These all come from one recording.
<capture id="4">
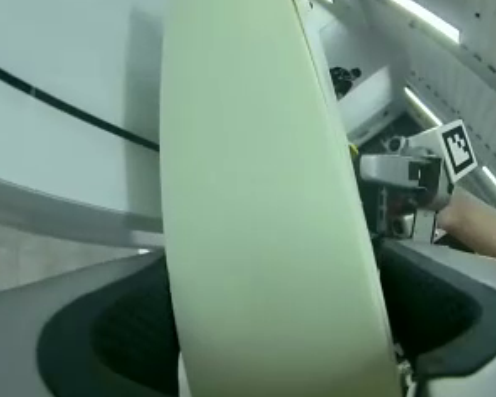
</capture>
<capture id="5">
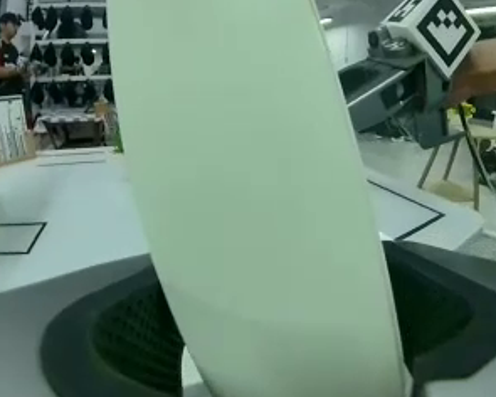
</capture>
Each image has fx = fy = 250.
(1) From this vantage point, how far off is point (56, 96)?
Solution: Its depth is about 242 cm.
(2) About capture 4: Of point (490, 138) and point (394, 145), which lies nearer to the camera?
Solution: Point (394, 145) is closest.
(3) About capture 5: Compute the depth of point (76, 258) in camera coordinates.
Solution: The camera is 24 cm from point (76, 258).
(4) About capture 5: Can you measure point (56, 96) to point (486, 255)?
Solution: They're about 414 cm apart.
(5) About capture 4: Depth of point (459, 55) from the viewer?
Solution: Somewhere near 217 cm.
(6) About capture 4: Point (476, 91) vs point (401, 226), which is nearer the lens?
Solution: That would be point (401, 226).
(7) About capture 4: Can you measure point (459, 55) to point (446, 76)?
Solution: I'd say 102 cm.
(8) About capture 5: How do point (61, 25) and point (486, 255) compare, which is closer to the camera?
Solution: It looks like point (486, 255) is nearer.
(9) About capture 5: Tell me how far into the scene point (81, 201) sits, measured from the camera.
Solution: Point (81, 201) sits about 35 cm away.
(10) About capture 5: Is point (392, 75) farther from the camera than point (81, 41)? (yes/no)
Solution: no
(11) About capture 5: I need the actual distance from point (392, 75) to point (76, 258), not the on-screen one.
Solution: ~35 cm
